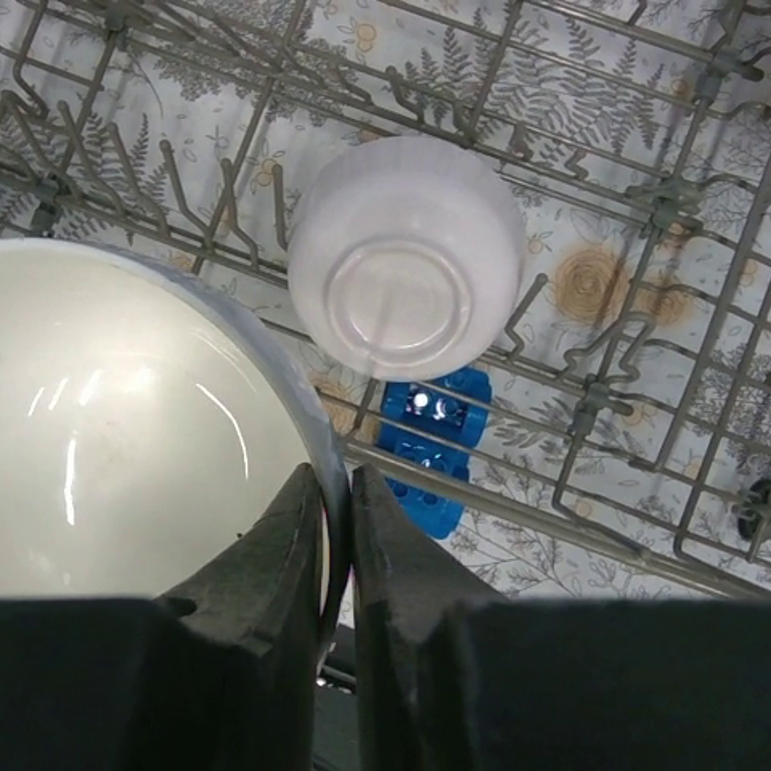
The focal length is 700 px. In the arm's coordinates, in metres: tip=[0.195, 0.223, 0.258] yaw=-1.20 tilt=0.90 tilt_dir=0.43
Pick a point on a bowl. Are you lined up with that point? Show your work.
Bowl: pixel (407, 233)
Going straight down, the gripper lands at: (373, 434)
Error right in the image ≈ 0.017 m
Error up in the image ≈ 0.083 m
Image right, in the arm's axes = (cos(yaw), sin(yaw)) = (cos(-1.20), sin(-1.20)) = (0.362, -0.932)
Image up, in the arm's axes = (-sin(yaw), cos(yaw)) = (0.932, 0.362)
Move = error right * image right + error up * image up = 0.017 * (0.362, -0.932) + 0.083 * (0.932, 0.362) = (0.084, 0.014) m
Target = tip + move = (0.195, 0.223) + (0.084, 0.014) = (0.279, 0.237) m
Length of the move = sqrt(0.084^2 + 0.014^2) = 0.085 m
Lined up (within 0.02 m)? 0.085 >= 0.02, so no
